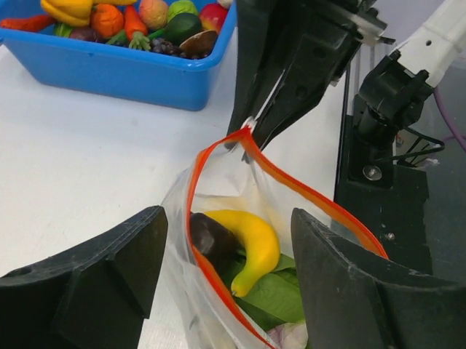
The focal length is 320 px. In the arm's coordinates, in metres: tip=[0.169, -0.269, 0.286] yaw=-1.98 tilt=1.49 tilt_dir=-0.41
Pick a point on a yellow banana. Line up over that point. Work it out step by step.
Yellow banana: at (253, 243)
Spot straight below the gripper: (226, 322)
Offset right in the picture ~ 0.022 m
Offset up in the picture ~ 0.041 m
Picture right, in the arm's axes = (cos(yaw), sin(yaw)) = (cos(-1.98), sin(-1.98)) = (-0.398, -0.917)
Picture up, in the arm's axes = (-sin(yaw), cos(yaw)) = (0.917, -0.398)
Move = offset right * picture right + offset up * picture up = 0.022 * (-0.398, -0.917) + 0.041 * (0.917, -0.398) = (0.029, -0.036) m
New position = tip + move = (0.169, -0.269) + (0.029, -0.036) = (0.198, -0.305) m
Distance to move = sqrt(0.029**2 + (-0.036)**2) = 0.046 m
Lined up to begin with (within 0.02 m)? 0.046 >= 0.02, so no
